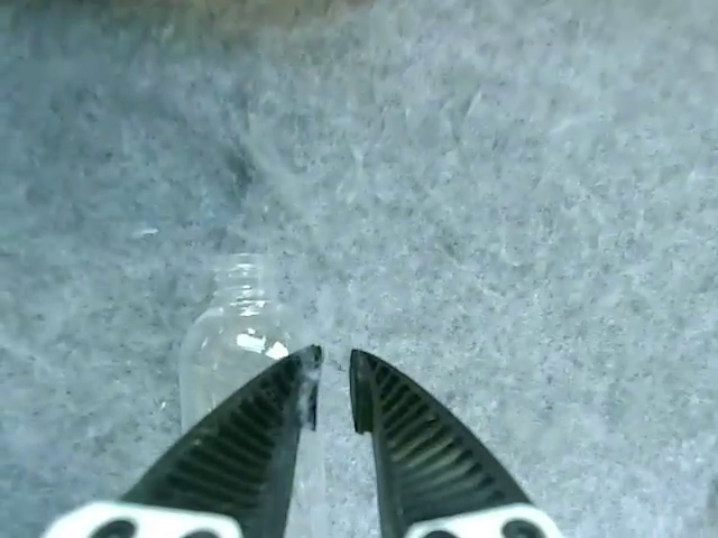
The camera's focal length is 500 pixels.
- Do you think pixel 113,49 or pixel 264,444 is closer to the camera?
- pixel 264,444
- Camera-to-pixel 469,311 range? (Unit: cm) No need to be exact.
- 19 centimetres
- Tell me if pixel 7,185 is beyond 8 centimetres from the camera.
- yes
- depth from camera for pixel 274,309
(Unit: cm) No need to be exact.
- 18 centimetres
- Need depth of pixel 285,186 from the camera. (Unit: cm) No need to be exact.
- 18 centimetres
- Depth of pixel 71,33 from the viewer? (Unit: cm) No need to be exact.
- 16 centimetres
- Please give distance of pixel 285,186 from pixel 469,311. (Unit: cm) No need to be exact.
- 8 centimetres
